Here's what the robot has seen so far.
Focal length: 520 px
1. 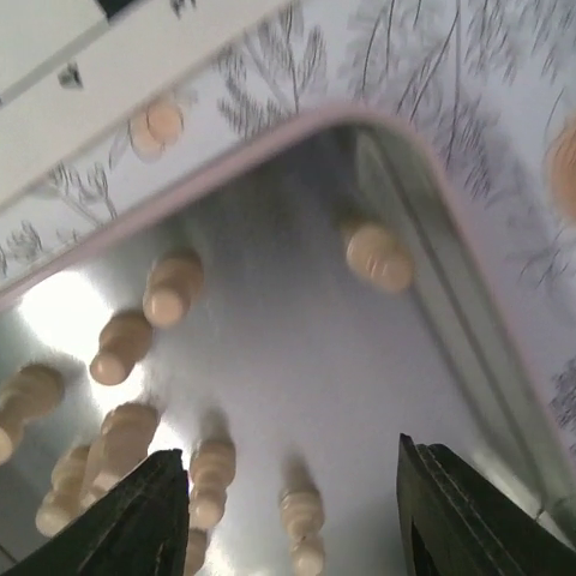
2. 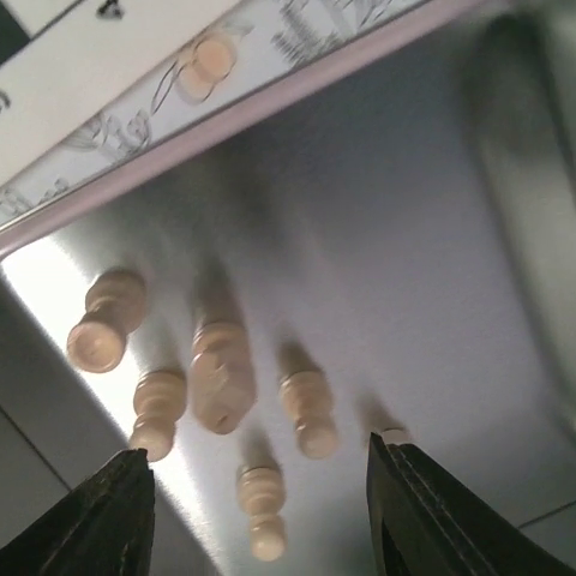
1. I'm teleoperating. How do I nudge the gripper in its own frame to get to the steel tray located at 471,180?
0.06 metres right, 0.04 metres up and 0.08 metres forward from the fingertips.
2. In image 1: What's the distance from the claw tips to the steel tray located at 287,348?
I estimate 0.08 metres.
